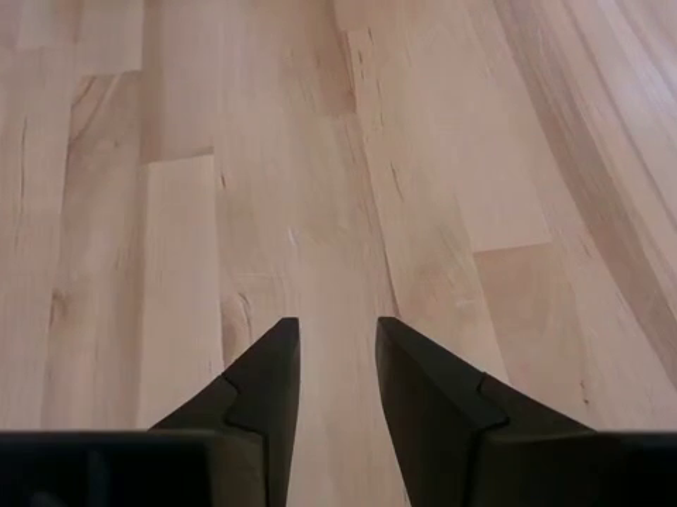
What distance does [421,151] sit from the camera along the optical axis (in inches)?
10.96

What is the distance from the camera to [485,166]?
0.907ft

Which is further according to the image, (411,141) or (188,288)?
(411,141)

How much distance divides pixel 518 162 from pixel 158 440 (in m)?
0.28

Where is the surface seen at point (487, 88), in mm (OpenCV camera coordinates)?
(94, -106, 300)

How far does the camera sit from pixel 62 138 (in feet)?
0.89

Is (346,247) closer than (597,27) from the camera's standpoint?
Yes

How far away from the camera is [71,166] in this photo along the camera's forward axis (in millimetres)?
263

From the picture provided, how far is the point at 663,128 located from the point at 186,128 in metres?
0.29

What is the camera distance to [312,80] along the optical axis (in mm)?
295

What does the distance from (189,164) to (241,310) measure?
9.7 cm

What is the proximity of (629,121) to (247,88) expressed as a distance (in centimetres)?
23.9

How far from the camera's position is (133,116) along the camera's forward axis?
0.28m

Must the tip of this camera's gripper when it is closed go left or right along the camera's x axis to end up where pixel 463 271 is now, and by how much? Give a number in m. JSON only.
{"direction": "right", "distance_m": 0.065}

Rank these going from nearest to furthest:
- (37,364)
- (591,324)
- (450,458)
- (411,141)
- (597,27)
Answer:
(450,458)
(37,364)
(591,324)
(411,141)
(597,27)

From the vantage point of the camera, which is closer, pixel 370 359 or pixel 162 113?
pixel 370 359

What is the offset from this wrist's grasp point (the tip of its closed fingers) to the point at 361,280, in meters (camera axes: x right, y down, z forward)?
(0.010, -0.004, 0.135)

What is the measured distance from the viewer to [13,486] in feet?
0.11

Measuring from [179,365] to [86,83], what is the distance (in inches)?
7.88

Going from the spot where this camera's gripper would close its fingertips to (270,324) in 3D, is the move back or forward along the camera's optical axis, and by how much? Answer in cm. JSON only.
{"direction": "forward", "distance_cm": 12.4}

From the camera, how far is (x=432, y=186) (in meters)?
0.27

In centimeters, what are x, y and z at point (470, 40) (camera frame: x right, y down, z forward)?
(8.8, -14.4, 31.5)

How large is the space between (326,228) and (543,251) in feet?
0.39

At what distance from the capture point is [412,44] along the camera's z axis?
311mm

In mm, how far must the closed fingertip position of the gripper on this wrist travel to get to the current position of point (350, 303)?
131

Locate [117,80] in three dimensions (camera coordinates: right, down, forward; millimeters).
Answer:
(-146, -114, 289)

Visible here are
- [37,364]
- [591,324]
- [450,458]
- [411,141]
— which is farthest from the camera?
[411,141]
